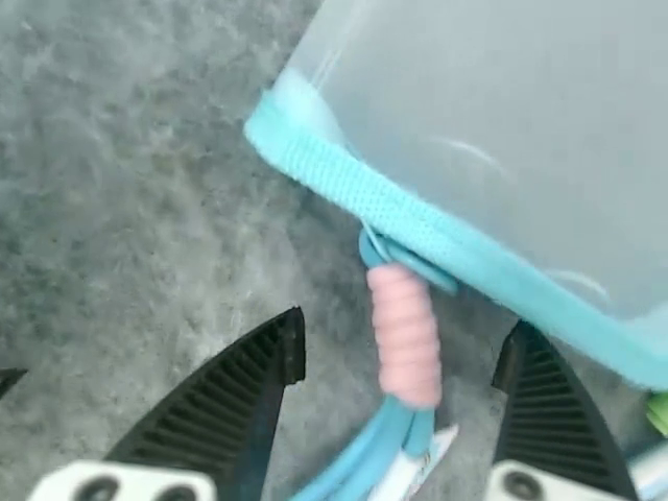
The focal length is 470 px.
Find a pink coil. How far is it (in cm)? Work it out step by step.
Pixel: (404, 320)
Endpoints: (398, 264), (414, 407)
Size in pixels = √((414 - 398)² + (407 - 264)²) = 144 px
True size ≈ 3.8 cm
Distance from the camera = focal length · true size / size in pixels = 470 · 3.8 / 144 = 12.4 cm
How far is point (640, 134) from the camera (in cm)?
12.0
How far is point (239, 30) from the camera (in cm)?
11.5
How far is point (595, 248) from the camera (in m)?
0.13
